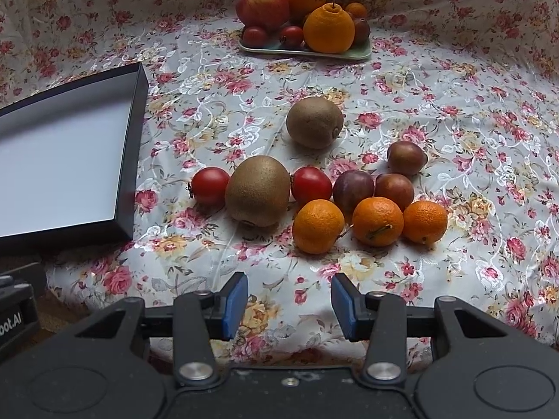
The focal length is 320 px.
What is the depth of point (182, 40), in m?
0.427
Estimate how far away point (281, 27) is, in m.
0.425
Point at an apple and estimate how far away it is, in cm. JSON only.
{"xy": [262, 7], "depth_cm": 37.3}
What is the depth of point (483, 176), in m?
0.303
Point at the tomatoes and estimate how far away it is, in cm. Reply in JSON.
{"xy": [211, 186], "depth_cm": 26.3}
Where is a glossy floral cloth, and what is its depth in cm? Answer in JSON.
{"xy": [477, 126], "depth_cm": 34.0}
